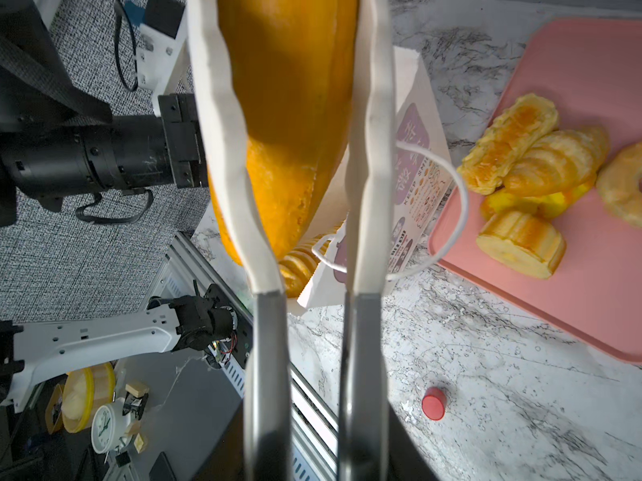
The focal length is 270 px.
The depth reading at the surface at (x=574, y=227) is 35.7 centimetres.
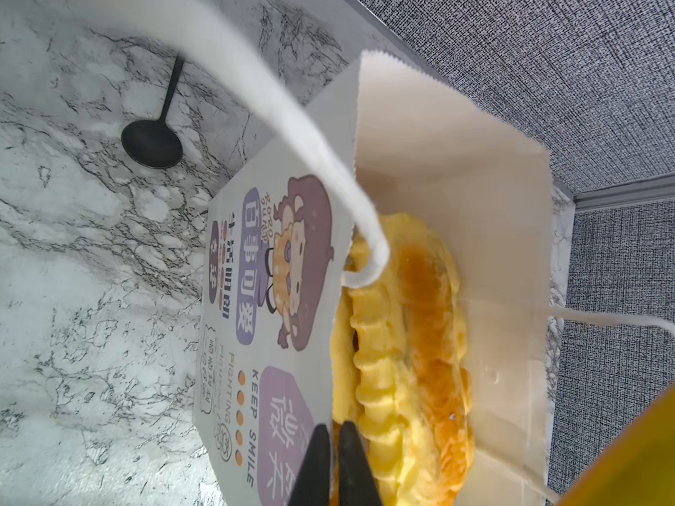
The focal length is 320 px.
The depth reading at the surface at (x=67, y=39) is 26.8 centimetres.
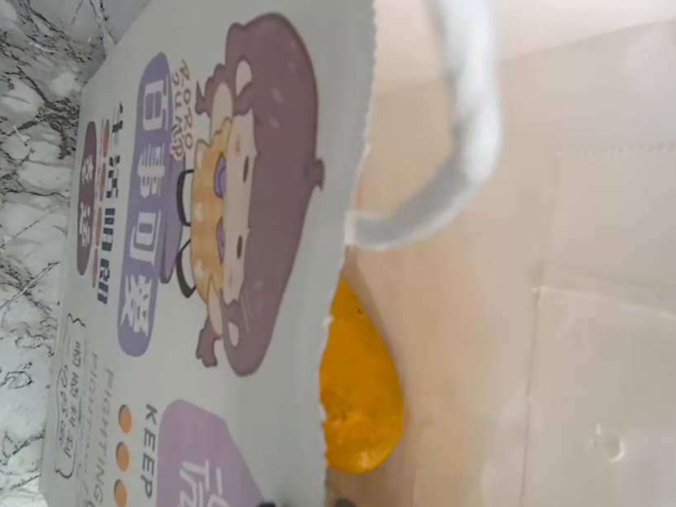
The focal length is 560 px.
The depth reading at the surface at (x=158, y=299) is 15.0 centimetres.
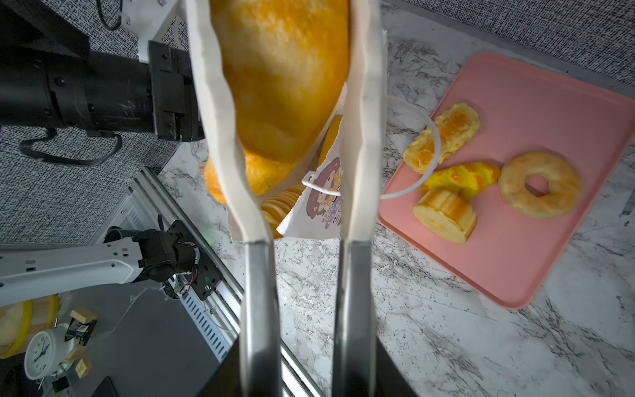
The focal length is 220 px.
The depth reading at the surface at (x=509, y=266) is 36.6 centimetres.
